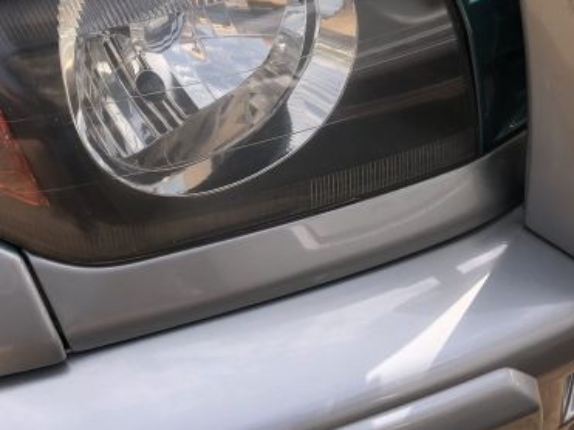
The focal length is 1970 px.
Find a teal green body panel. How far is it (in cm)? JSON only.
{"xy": [481, 11], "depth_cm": 119.1}
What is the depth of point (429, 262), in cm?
118.0
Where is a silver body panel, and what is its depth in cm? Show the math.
Pixel: (276, 257)
Edge pixels: (58, 317), (522, 183)
Size in pixels = √((522 - 58)² + (317 - 183)²) = 483 px
Physical size ≈ 28.5 cm
Distance from the camera = focal length × physical size / size in pixels = 1970 × 28.5 / 483 = 116.2 cm
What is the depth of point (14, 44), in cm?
110.6
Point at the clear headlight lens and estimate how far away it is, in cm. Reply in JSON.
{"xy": [158, 92], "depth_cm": 114.2}
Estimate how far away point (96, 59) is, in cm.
112.6
